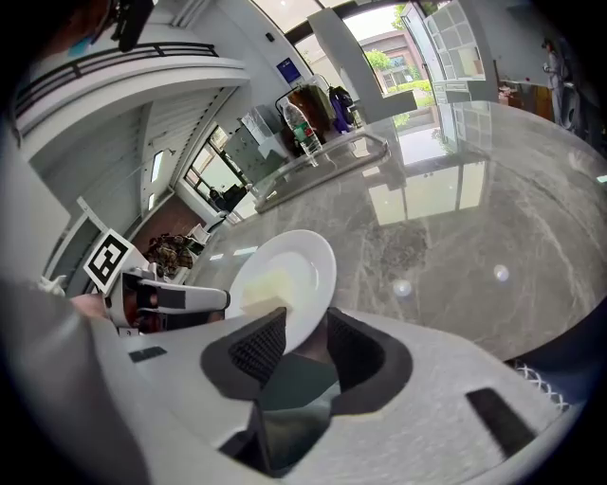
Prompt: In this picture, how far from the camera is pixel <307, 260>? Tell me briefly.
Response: Looks like 14.6 centimetres.

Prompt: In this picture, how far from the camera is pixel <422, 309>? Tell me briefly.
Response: Looks like 7.7 centimetres.

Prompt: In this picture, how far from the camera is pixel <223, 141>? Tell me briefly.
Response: Looks like 329.6 centimetres.

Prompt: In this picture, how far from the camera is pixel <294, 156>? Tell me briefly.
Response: Looks like 274.6 centimetres.

